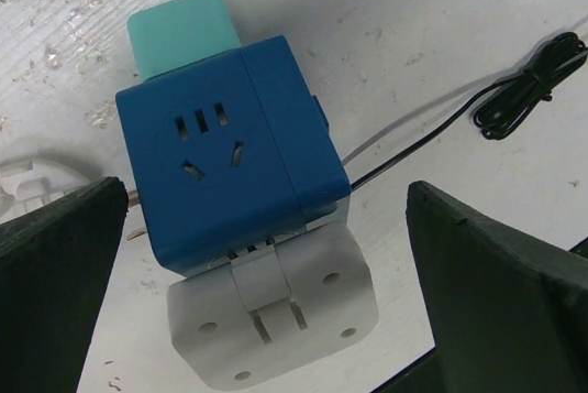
1. Suppose the image is mirrored across its horizontal midline. Is the thin black lead then left or right of centre?
Right.
2. Suppose the mint-green plug gets carried past the white adapter to its far side. Would it go left or right across the image?
Right.
3. Which side edge of the image is the mint-green plug not nearer to than the white adapter, right or left?
Right.
4. If the image is turned a quarter turn counterclockwise, does the thin black lead end up higher or lower than the blue cube socket?
Higher.
